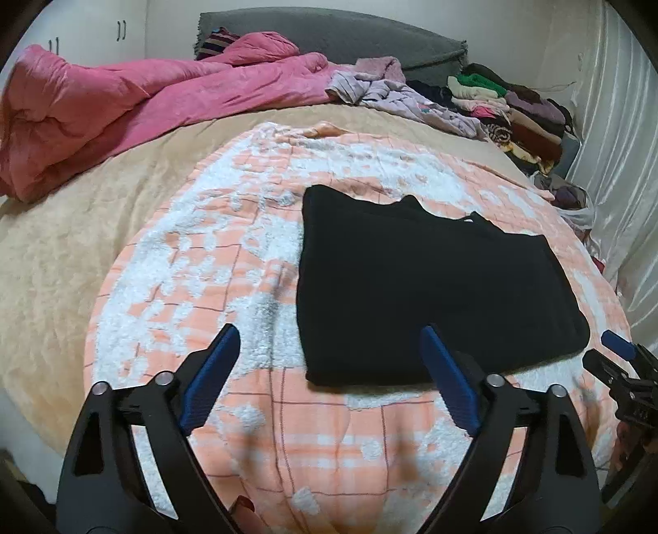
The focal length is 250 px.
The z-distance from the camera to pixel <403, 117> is 832 millimeters.
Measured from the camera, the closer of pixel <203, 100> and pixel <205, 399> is pixel <205, 399>.
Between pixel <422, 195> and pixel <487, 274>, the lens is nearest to pixel <487, 274>.
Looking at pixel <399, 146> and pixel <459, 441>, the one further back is pixel <399, 146>.
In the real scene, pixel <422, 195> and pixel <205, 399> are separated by 418 millimeters, point to point.
